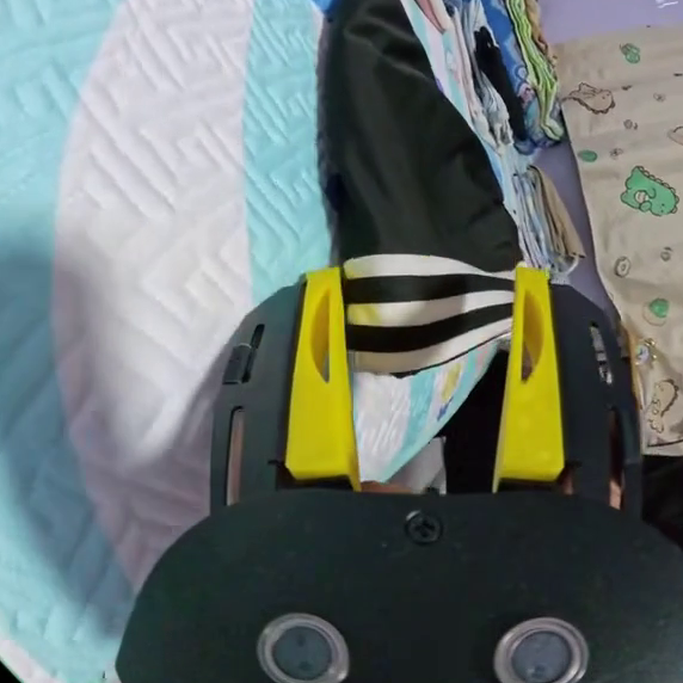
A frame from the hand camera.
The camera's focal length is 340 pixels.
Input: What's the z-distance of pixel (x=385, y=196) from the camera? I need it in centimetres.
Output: 20.8 cm.
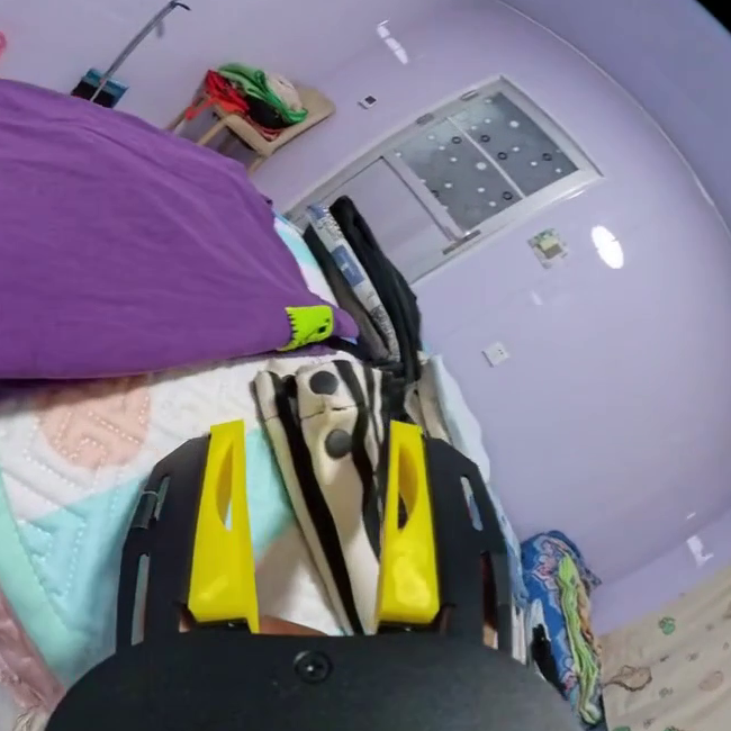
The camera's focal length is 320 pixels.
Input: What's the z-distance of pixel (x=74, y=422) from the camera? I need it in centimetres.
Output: 10.6 cm.
